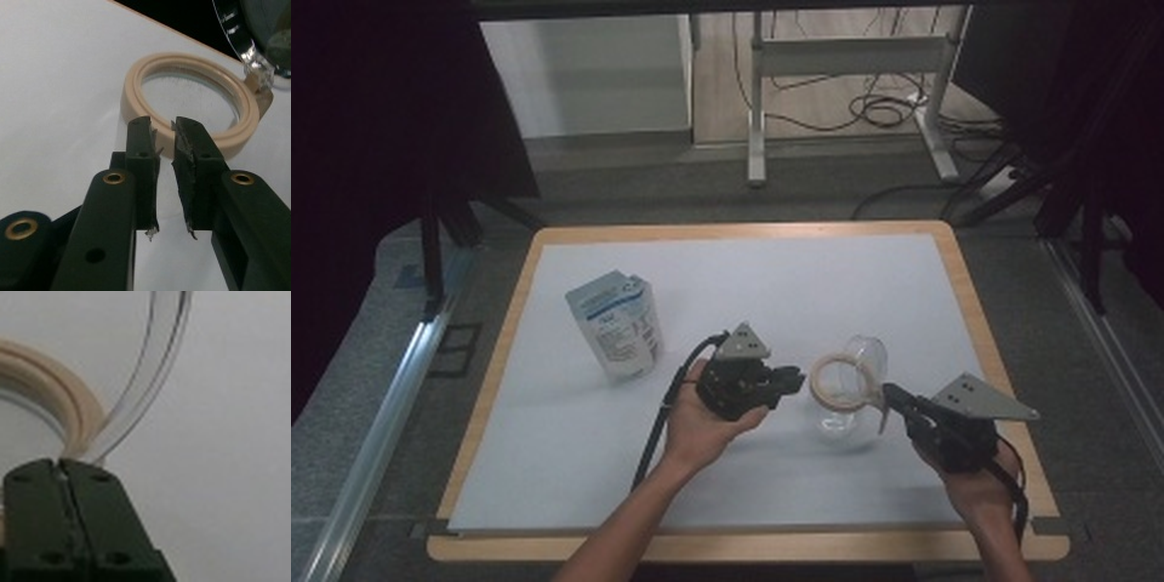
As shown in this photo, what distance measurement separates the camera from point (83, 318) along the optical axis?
387 mm

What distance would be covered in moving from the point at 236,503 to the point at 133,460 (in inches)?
1.87

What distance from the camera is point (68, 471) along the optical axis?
11.8 centimetres

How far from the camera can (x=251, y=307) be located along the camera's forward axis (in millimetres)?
431

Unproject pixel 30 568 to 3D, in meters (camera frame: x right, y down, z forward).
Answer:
(-0.014, 0.016, 0.077)

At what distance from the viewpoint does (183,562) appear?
9.86 inches

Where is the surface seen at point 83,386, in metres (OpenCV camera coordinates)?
(-0.017, -0.013, 0.168)

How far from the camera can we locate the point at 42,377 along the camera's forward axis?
0.551 feet

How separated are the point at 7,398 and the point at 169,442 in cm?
14.3

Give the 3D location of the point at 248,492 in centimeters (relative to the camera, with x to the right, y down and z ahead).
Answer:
(4.2, 2.4, 29.0)

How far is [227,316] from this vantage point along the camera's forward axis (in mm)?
417

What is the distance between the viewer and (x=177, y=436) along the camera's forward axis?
1.026 feet

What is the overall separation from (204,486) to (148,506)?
0.030 m

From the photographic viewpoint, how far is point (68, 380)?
0.168 metres

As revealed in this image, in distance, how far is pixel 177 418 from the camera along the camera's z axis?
1.063ft
